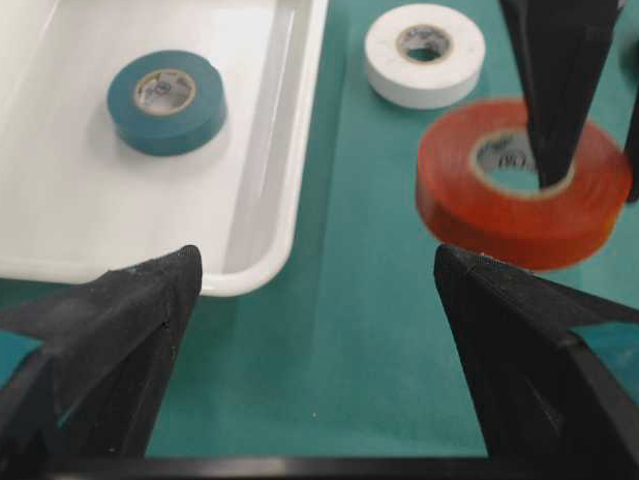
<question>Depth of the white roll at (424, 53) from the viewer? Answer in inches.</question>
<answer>17.5</answer>
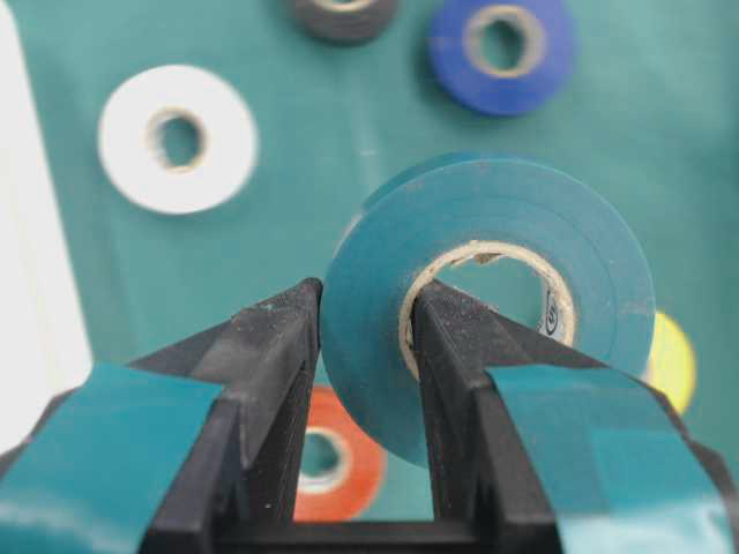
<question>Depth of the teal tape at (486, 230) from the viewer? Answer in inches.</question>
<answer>5.7</answer>
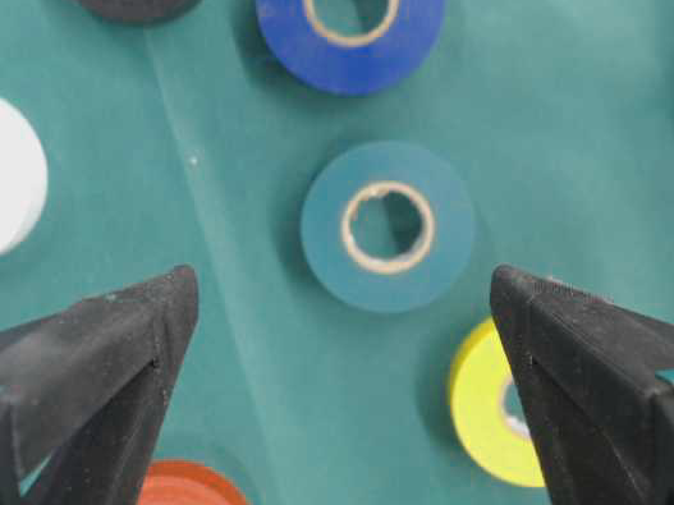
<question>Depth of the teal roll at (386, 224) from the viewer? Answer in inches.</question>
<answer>14.0</answer>
